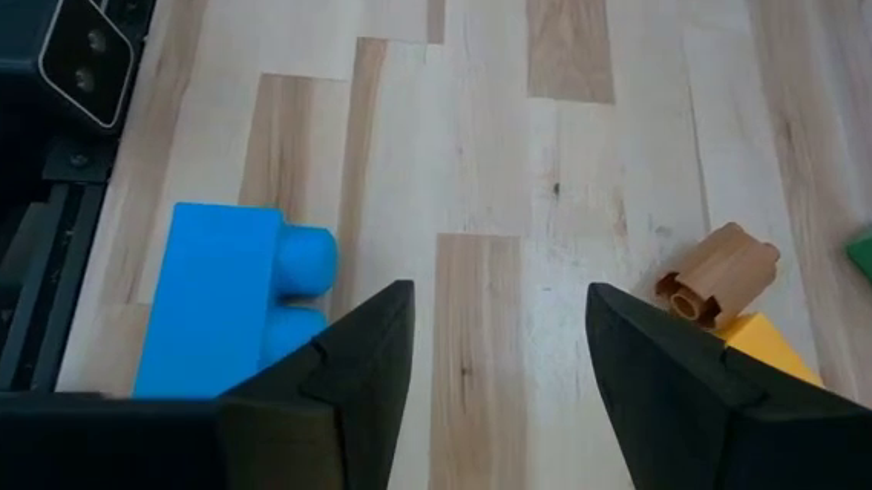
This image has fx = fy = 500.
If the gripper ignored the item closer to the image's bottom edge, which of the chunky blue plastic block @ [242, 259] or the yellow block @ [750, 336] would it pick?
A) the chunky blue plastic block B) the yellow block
A)
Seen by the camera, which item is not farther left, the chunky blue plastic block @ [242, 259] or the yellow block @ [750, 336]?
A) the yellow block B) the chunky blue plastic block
A)
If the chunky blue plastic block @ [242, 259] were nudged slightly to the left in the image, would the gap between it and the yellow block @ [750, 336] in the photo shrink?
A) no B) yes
A)
